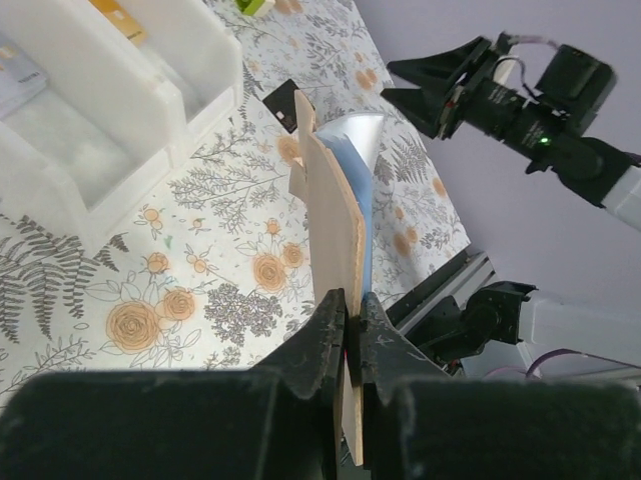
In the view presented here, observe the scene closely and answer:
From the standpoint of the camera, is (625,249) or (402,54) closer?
(625,249)

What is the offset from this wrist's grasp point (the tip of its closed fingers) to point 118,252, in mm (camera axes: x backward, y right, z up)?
(-207, -170, 10)

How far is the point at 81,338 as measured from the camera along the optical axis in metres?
0.316

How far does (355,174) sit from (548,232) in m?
0.738

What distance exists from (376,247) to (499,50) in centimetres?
28.9

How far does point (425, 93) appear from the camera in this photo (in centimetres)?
48.4

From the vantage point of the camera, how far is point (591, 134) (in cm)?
67.6

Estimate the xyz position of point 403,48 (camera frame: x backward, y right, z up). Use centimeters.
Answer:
(-83.1, 16.2, 37.5)

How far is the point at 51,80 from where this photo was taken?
36.1cm

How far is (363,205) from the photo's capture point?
0.433 feet

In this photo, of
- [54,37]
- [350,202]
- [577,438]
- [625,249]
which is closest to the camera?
[577,438]

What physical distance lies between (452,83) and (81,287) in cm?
39.9

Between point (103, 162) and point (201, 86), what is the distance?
14.3cm

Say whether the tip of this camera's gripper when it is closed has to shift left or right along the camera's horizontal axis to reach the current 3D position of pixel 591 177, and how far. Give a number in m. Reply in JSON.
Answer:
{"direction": "right", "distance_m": 0.261}

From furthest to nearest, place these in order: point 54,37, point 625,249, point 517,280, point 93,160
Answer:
point 517,280 → point 625,249 → point 93,160 → point 54,37

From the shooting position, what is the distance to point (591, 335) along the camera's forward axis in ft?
1.435

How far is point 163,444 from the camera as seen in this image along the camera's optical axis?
0.031 metres

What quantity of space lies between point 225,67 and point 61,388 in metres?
0.450

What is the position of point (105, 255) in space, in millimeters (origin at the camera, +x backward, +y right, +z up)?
(-348, -166, -12)

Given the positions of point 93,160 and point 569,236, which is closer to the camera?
point 93,160

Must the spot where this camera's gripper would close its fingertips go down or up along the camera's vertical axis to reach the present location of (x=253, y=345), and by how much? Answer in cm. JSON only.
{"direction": "down", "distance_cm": 7.8}

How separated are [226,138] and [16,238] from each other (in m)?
0.227

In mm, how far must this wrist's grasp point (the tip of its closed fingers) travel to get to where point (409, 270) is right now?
500

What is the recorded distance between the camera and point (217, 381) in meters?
0.034

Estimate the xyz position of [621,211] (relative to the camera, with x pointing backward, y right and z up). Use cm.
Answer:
(-40.3, 30.1, 2.9)

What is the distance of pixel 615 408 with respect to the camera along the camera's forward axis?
3.0 cm
